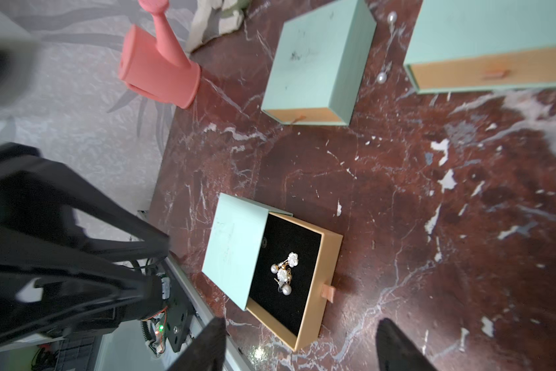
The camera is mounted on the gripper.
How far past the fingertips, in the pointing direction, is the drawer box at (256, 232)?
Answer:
The drawer box at (256, 232) is 11.6 cm ahead.
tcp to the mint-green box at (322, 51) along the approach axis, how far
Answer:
Still 16.5 cm.
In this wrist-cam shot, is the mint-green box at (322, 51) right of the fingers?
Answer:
Yes
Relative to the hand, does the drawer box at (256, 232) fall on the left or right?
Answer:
I'm going with left.
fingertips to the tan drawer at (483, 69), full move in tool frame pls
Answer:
It's 10.4 cm to the right, 9.3 cm up and 8.2 cm forward.
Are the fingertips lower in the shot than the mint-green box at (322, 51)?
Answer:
Yes.
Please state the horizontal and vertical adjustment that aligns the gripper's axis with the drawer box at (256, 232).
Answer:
In gripper coordinates, pointing the fingers straight at the drawer box at (256, 232) calls for a shift of 4.2 cm to the left and 3.4 cm down.
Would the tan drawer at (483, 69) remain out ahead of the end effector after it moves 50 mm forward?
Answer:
Yes
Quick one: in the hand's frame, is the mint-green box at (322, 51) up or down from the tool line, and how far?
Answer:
Move 10.8 cm up.
